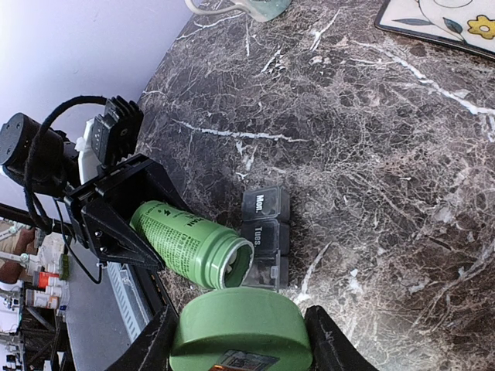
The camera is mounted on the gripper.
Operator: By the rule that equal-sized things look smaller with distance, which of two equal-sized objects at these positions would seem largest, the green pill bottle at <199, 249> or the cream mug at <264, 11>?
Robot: The green pill bottle.
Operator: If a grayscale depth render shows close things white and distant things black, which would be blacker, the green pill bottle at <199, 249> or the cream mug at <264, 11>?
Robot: The cream mug.
